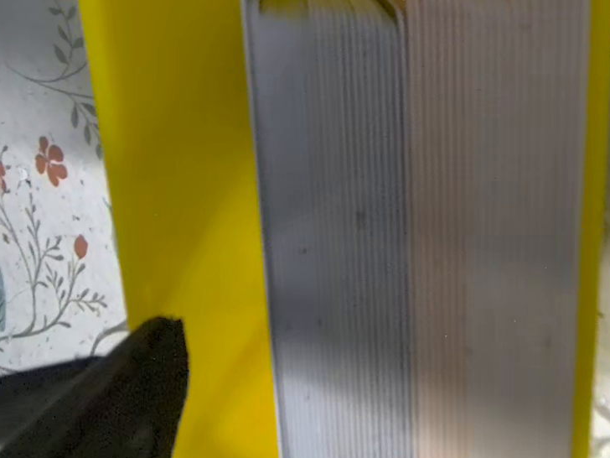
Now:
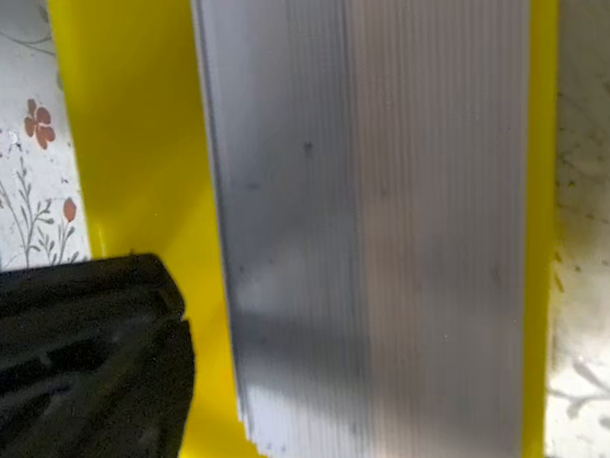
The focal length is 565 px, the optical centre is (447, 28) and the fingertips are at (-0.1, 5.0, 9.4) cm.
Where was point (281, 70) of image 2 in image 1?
[337, 144]
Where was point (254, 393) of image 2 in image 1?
[296, 448]
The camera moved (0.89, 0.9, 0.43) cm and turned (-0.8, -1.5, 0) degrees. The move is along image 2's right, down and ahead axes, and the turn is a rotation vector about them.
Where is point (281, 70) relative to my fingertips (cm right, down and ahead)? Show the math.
Same point in image 1: (337, 144)
Lens distortion: small
Without the rotation = (337, 144) rotated by (0.8, 1.5, 0) degrees = (353, 135)
Shift in x = 353 - 281 = 72 px
Pixels from centre = 353 - 447 = -94 px
Depth = (focal length * move right - pixels from centre * move ahead) / shift = (565 * 0.89 - (-94) * 0.43) / 72 = (502.85 - (-40.42)) / 72 = 543.27 / 72 = 7.5 cm
Right of the camera = (x - centre x) * depth / focal length = (281 - 447) * 7.5 / 565 = -2.2 cm
Down from the camera = (y - centre y) * depth / focal length = (70 - 28) * 7.5 / 565 = 0.6 cm
From the fingertips = (right, down, depth) - fingertips = (-2.2, 0.6, 7.5) - (-0.1, 5.0, 9.4) = (-2.1, -4.4, -1.9) cm
Between the fingers? no
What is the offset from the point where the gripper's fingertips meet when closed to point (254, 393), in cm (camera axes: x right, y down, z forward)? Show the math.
Same point in image 1: (296, 448)
Lens distortion: small
Without the rotation = (296, 448) rotated by (0.8, 1.5, 0) degrees = (313, 433)
Shift in x = 313 - 254 = 59 px
Pixels from centre = 313 - 447 = -134 px
Depth = (focal length * move right - pixels from centre * move ahead) / shift = (565 * 0.89 - (-134) * 0.43) / 59 = (502.85 - (-57.62)) / 59 = 560.47 / 59 = 9.5 cm
Right of the camera ~ -3.2 cm
Down from the camera ~ 5.8 cm
From the fingertips = (right, down, depth) - fingertips = (-3.2, 5.8, 9.5) - (-0.1, 5.0, 9.4) = (-3.1, 0.8, 0.1) cm
Between the fingers? maybe
